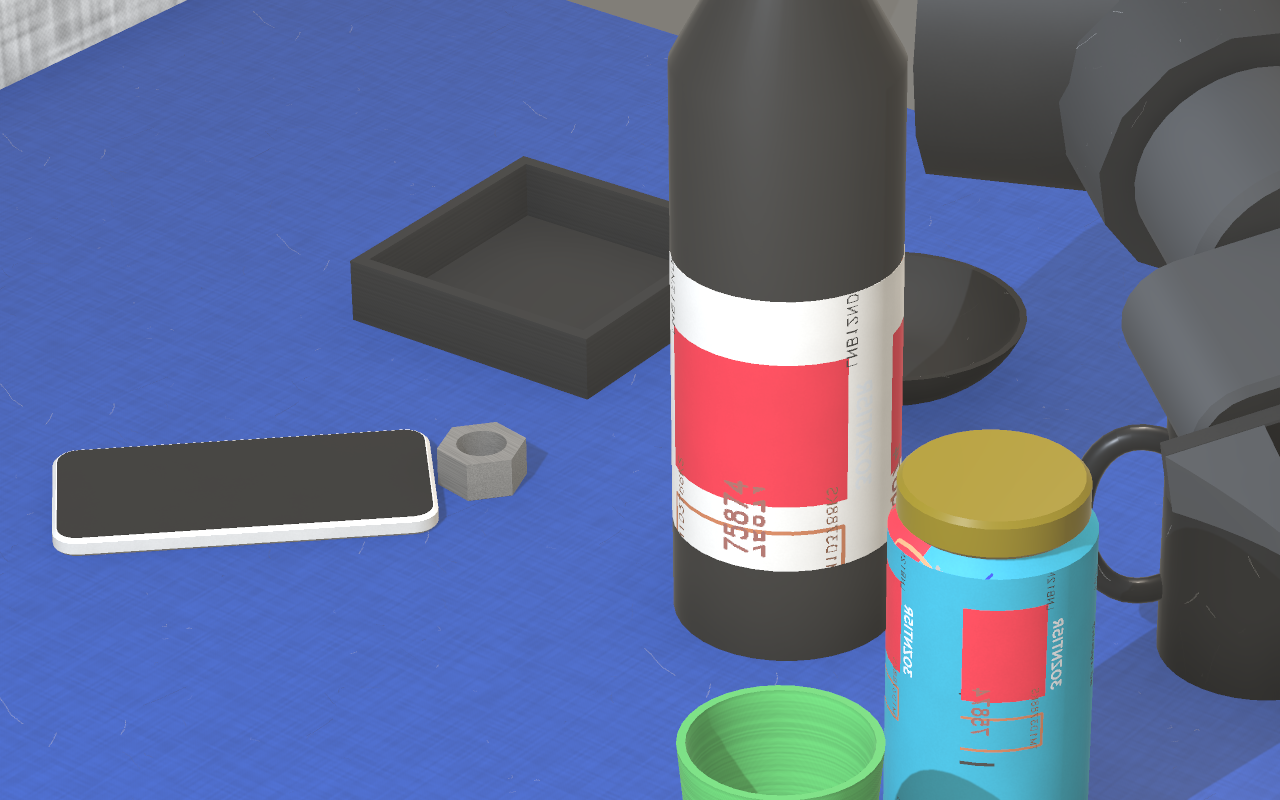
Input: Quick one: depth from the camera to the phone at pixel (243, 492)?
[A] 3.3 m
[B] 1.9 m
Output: [B]
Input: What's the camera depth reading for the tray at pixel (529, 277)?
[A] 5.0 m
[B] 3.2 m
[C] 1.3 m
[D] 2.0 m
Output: [D]
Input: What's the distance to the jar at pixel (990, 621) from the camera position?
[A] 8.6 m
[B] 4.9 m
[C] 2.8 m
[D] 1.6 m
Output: [D]
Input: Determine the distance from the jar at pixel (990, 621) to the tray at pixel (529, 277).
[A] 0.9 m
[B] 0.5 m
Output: [B]
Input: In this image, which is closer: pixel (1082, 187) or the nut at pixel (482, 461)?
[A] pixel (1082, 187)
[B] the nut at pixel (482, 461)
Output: [A]
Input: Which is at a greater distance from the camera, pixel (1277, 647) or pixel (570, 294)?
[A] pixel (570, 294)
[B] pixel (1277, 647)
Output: [A]
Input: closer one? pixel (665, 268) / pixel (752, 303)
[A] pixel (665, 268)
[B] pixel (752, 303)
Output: [B]
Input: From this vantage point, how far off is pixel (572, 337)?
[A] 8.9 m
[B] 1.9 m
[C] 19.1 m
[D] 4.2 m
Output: [B]
